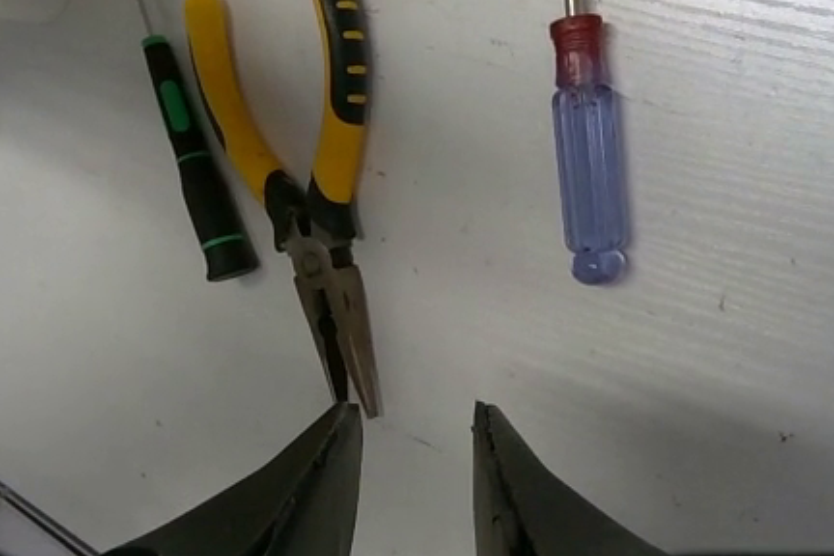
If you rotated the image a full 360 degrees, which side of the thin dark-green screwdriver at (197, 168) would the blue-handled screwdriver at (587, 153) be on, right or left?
right

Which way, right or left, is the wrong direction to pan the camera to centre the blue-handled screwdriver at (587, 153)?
left

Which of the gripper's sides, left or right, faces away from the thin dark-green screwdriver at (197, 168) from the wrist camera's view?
right

